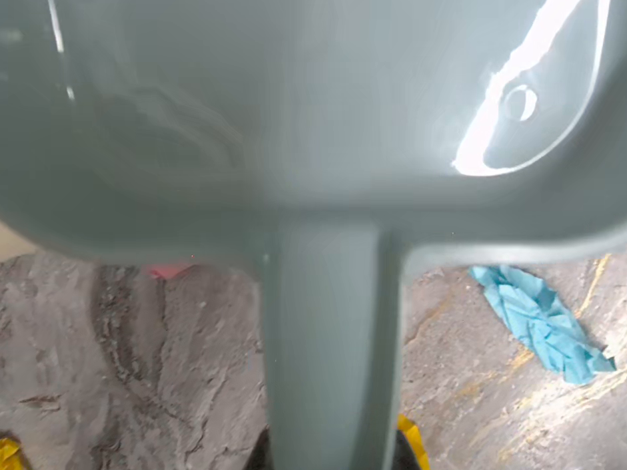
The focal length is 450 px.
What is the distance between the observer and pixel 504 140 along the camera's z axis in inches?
2.68

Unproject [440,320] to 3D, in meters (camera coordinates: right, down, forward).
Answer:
(0.080, 0.049, 0.279)

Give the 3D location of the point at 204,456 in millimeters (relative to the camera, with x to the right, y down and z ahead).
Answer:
(-84, 161, 370)

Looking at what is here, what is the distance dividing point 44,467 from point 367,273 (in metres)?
0.50

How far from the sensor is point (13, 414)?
17.71 inches

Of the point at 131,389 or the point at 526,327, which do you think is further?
the point at 131,389

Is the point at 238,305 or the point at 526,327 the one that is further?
the point at 238,305

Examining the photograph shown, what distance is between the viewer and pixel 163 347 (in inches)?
14.47

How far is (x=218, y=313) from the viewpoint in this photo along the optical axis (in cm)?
34.2

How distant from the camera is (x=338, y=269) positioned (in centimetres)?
6.9

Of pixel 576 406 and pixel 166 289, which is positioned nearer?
pixel 576 406

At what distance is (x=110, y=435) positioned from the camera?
1.332ft

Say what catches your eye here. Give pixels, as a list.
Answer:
- pale blue plastic dustpan [333,34]

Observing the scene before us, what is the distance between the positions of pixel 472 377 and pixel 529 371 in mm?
34

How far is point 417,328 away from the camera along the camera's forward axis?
286mm

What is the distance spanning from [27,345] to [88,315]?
83 millimetres

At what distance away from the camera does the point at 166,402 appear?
14.78 inches

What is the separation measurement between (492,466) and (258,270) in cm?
27.8
